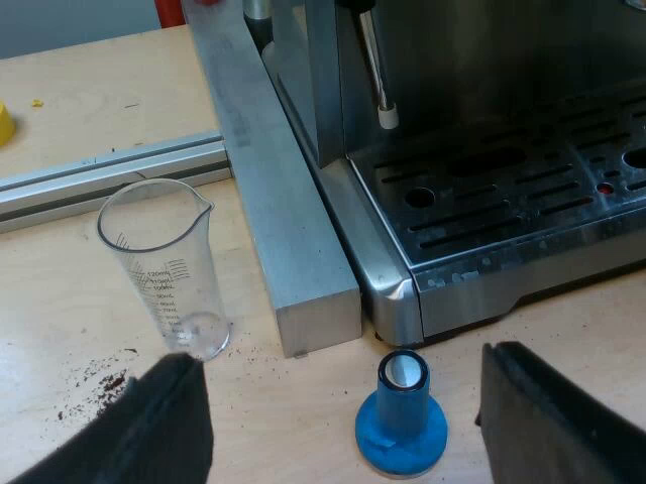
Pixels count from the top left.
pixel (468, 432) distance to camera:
346 millimetres.
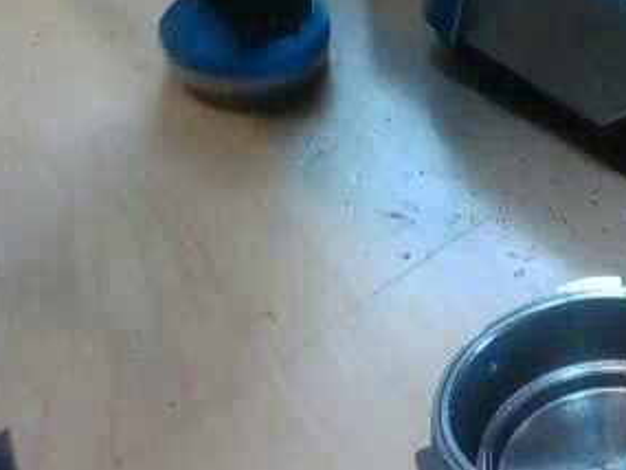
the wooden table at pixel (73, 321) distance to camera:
334 millimetres.
